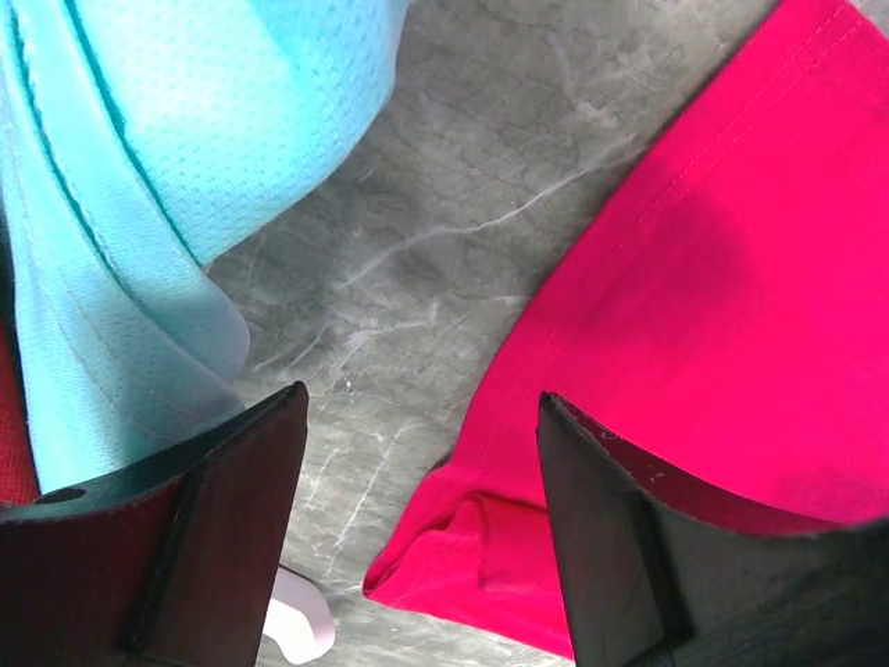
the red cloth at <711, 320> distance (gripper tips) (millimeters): 115
